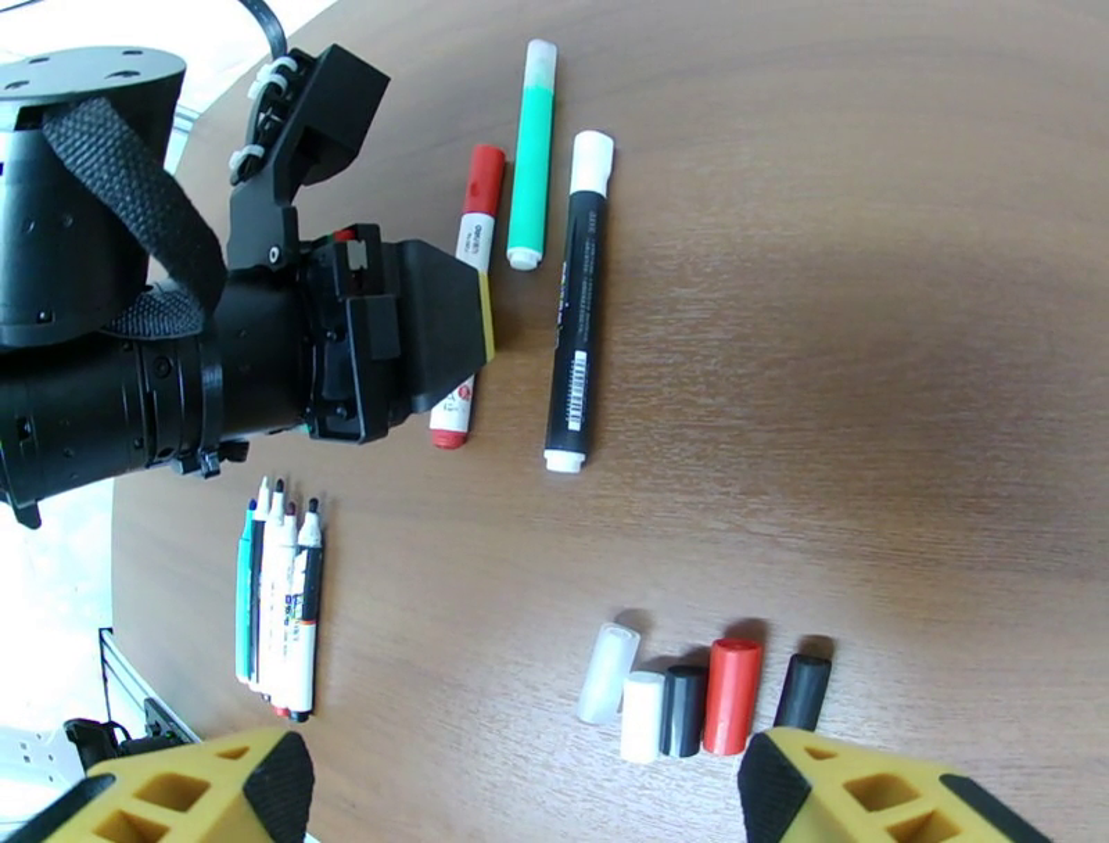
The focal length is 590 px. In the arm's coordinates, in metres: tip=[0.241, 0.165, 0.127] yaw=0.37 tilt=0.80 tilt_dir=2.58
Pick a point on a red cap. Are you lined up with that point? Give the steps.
Red cap: pixel (734, 660)
Where the gripper would land if it went straight down: (718, 651)
Offset right in the picture ≈ 0.006 m
Offset up in the picture ≈ -0.002 m
Picture right, in the arm's axes = (cos(yaw), sin(yaw)) = (cos(0.37), sin(0.37)) = (0.932, 0.362)
Picture up, in the arm's axes = (-sin(yaw), cos(yaw)) = (-0.362, 0.932)
Move = offset right × picture right + offset up × picture up = 0.006 × (0.932, 0.362) + (-0.002) × (-0.362, 0.932) = (0.006, 0.000) m
New position = tip + move = (0.241, 0.165) + (0.006, 0.000) = (0.247, 0.165) m
Distance to move = √(0.006² + 0.000²) = 0.006 m
Lined up (within 0.02 m)? 0.006 < 0.02, so yes
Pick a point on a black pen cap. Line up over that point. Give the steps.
Black pen cap: pixel (686, 680)
Where the gripper would land if it went straight down: (718, 651)
Offset right in the picture ≈ -0.011 m
Offset up in the picture ≈ -0.010 m
Picture right, in the arm's axes = (cos(yaw), sin(yaw)) = (cos(0.37), sin(0.37)) = (0.932, 0.362)
Picture up, in the arm's axes = (-sin(yaw), cos(yaw)) = (-0.362, 0.932)
Move = offset right × picture right + offset up × picture up = -0.011 × (0.932, 0.362) + (-0.010) × (-0.362, 0.932) = (-0.007, -0.013) m
New position = tip + move = (0.241, 0.165) + (-0.007, -0.013) = (0.234, 0.152) m
Distance to move = √((-0.007)² + (-0.013)²) = 0.015 m
Lined up before moving (within 0.02 m)? 0.015 < 0.02, so yes
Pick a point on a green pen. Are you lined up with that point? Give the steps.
Green pen: pixel (537, 103)
Where the gripper would land if it went straight down: (718, 651)
Offset right in the picture ≈ -0.063 m
Offset up in the picture ≈ 0.239 m
Picture right, in the arm's axes = (cos(yaw), sin(yaw)) = (cos(0.37), sin(0.37)) = (0.932, 0.362)
Picture up, in the arm's axes = (-sin(yaw), cos(yaw)) = (-0.362, 0.932)
Move = offset right × picture right + offset up × picture up = -0.063 × (0.932, 0.362) + 0.239 × (-0.362, 0.932) = (-0.145, 0.200) m
New position = tip + move = (0.241, 0.165) + (-0.145, 0.200) = (0.096, 0.365) m
Distance to move = √((-0.145)² + 0.200²) = 0.247 m
Lined up (within 0.02 m)? 0.247 ≥ 0.02, so no
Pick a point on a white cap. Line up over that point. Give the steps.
White cap: pixel (591, 168)
Where the gripper would land if it went straight down: (718, 651)
Offset right in the picture ≈ -0.038 m
Offset up in the picture ≈ 0.187 m
Picture right, in the arm's axes = (cos(yaw), sin(yaw)) = (cos(0.37), sin(0.37)) = (0.932, 0.362)
Picture up, in the arm's axes = (-sin(yaw), cos(yaw)) = (-0.362, 0.932)
Move = offset right × picture right + offset up × picture up = -0.038 × (0.932, 0.362) + 0.187 × (-0.362, 0.932) = (-0.103, 0.161) m
New position = tip + move = (0.241, 0.165) + (-0.103, 0.161) = (0.138, 0.326) m
Distance to move = √((-0.103)² + 0.161²) = 0.191 m
Lined up before moving (within 0.02 m)? 0.191 ≥ 0.02, so no
